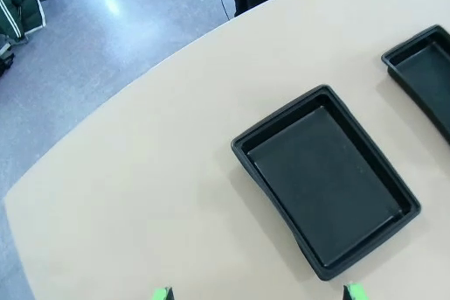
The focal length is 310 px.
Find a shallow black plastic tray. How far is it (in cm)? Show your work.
Position in the image: (337, 191)
Endpoints: (279, 109), (374, 248)
Size in the image = √((374 - 279)² + (248 - 109)²) = 168 px
Physical size ≈ 18.7 cm
Depth = focal length · physical size / size in the image = 310 · 18.7 / 168 = 34.5 cm
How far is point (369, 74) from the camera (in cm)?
38.7
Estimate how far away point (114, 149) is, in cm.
40.0
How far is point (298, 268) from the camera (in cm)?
34.6
